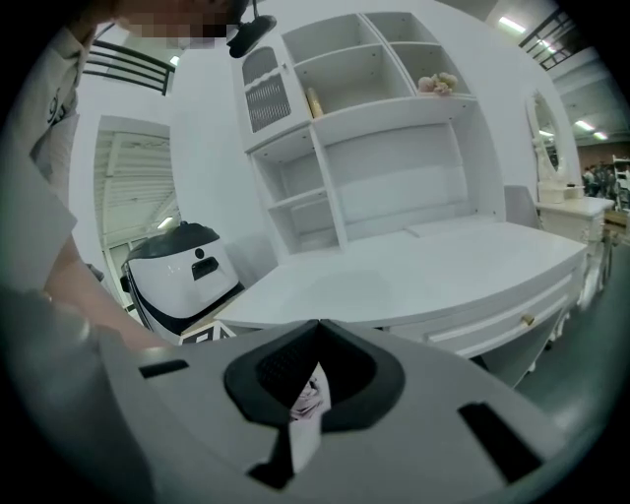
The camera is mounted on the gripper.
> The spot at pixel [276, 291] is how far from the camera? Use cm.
38.6 centimeters
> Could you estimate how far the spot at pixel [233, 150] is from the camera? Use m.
0.782 meters
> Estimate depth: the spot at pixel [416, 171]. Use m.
0.592 meters
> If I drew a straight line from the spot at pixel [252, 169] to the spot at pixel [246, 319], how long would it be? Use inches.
21.8 inches
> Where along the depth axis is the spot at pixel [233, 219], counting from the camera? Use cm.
93.2 centimeters
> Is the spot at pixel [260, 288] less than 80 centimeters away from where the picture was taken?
yep
